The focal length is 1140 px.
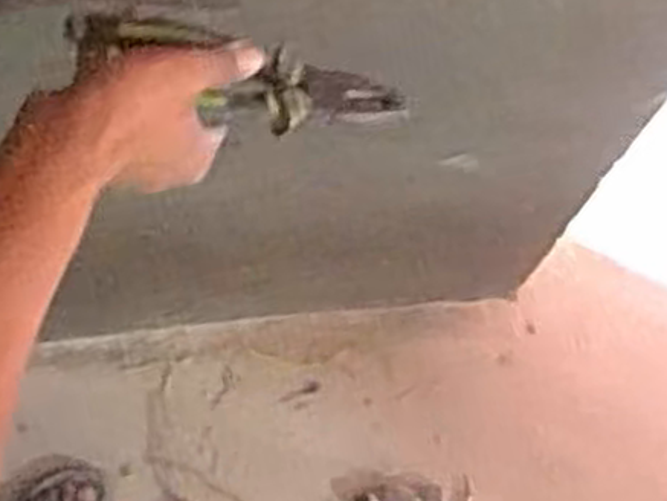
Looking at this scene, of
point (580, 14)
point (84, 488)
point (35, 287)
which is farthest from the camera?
point (84, 488)

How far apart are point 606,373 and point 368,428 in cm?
31.7

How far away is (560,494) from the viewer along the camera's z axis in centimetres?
146.6

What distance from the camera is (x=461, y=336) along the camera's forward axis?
1.515 m

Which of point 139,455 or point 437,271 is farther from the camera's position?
point 139,455

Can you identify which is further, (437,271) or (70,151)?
(437,271)

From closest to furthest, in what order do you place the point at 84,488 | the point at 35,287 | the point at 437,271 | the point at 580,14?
the point at 35,287 → the point at 580,14 → the point at 437,271 → the point at 84,488

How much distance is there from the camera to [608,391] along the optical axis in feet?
4.896

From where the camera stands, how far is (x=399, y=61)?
805 millimetres

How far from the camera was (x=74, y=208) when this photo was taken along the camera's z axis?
0.504m

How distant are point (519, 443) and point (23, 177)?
3.554 feet

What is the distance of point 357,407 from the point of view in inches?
58.45

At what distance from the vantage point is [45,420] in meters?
1.454

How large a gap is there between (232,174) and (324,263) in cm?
27.9

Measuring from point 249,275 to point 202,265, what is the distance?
0.066 metres

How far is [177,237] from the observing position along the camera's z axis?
111.3cm

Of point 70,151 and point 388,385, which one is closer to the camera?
point 70,151

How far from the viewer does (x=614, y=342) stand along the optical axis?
1.499 metres

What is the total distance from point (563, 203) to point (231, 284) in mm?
375

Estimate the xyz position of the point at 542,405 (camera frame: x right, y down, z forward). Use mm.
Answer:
(271, 202, 1490)

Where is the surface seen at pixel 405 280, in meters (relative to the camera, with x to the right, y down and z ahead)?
(0.081, 0.034, 1.300)

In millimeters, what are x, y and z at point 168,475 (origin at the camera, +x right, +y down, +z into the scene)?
(-212, 289, 1443)

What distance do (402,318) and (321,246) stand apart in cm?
36.5
